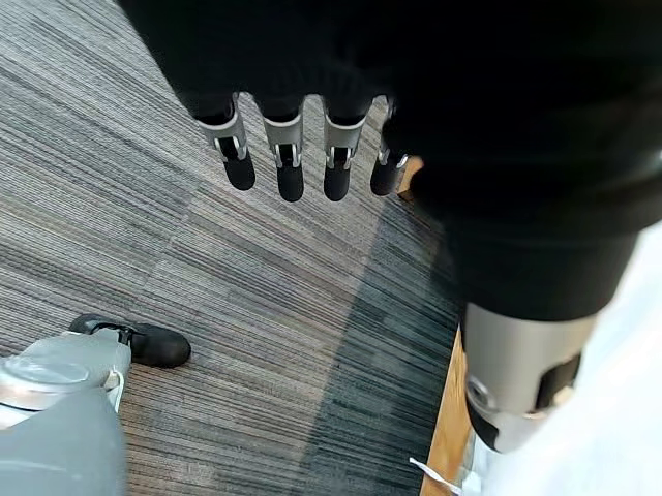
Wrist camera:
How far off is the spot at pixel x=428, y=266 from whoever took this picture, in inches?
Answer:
Approx. 35.2 in
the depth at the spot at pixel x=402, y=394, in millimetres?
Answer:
Approx. 832 mm
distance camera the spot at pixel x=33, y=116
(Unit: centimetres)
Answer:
Approx. 53.8 cm
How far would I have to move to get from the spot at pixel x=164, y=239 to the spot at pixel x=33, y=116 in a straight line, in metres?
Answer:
Approx. 0.282 m
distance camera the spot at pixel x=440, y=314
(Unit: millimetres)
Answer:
Approx. 901 mm
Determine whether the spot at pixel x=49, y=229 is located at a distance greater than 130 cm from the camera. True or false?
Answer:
False
